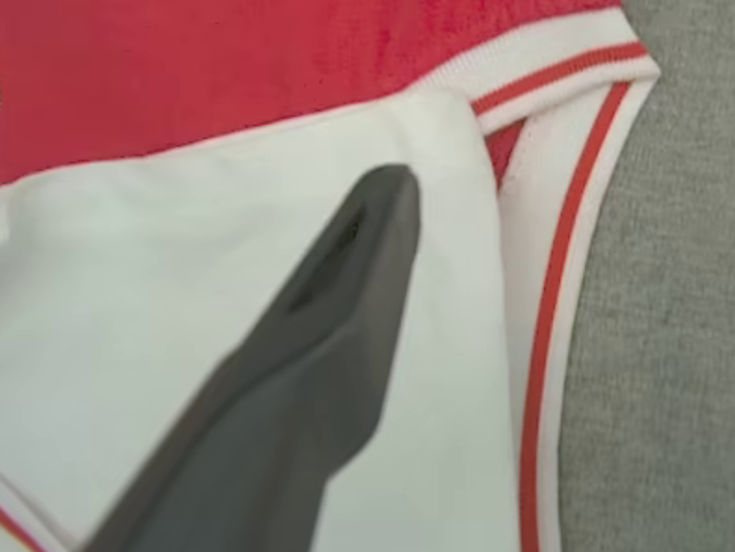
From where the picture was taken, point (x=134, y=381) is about 8 inches away.
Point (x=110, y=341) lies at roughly 8 inches from the camera.
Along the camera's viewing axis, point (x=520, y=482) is 7 inches out.
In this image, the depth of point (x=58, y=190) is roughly 8 inches.
